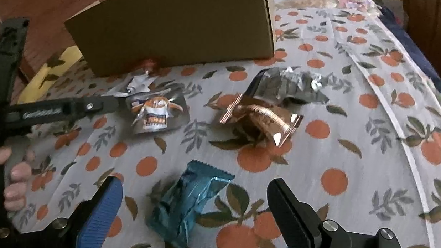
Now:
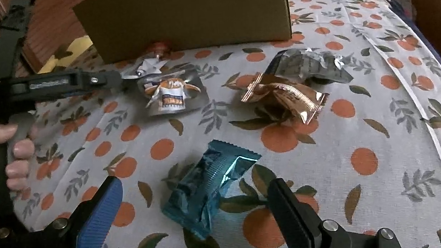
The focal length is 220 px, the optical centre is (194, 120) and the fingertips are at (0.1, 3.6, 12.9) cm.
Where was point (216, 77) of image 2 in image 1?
[199, 96]
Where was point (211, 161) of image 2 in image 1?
[187, 181]
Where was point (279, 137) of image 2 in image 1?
[254, 157]
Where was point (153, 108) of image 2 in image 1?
[138, 127]
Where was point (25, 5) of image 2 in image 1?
[18, 27]
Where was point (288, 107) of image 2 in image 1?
[262, 129]
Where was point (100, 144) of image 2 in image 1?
[90, 159]
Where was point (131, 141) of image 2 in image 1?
[119, 158]
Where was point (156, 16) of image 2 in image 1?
[144, 33]
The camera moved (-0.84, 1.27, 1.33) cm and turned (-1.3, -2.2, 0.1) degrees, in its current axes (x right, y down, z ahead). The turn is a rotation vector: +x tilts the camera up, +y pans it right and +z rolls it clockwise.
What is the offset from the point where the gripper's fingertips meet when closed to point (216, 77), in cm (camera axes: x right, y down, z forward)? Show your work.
Match in image 1: (199, 96)
Lens distortion: small
Without the rotation = (199, 96) rotated by (1.3, 2.2, -0.1) degrees = (207, 91)
Disparity in y = 91 - 77 = 14 px
Pixels from centre = 91 - 120 = -29 px
Depth = (focal length × move down - pixels from centre × move ahead) / disparity = (220 × 1.27 - (-29) × 1.33) / 14 = (279.4 - (-38.57)) / 14 = 317.97 / 14 = 22.7 cm
Right of the camera ≈ 2.3 cm
Down from the camera ≈ -4.6 cm
Offset = (right, down, depth) - fingertips = (2.3, -4.6, 22.7) - (0.1, 3.6, 12.9) = (2.2, -8.2, 9.8) cm
Is that point where the fingertips would close? no
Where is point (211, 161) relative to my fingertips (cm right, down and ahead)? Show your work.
Match in image 1: (187, 181)
Lens distortion: too large to triangulate
Depth by eye ≈ 12.5 cm
Right of the camera = (x - centre x) × depth / focal length = (211 - 194) × 12.5 / 220 = 1.0 cm
Down from the camera = (y - centre y) × depth / focal length = (161 - 120) × 12.5 / 220 = 2.3 cm
Offset = (right, down, depth) - fingertips = (1.0, 2.3, 12.5) - (0.1, 3.6, 12.9) = (0.9, -1.3, -0.4) cm
Is that point where the fingertips would close? maybe
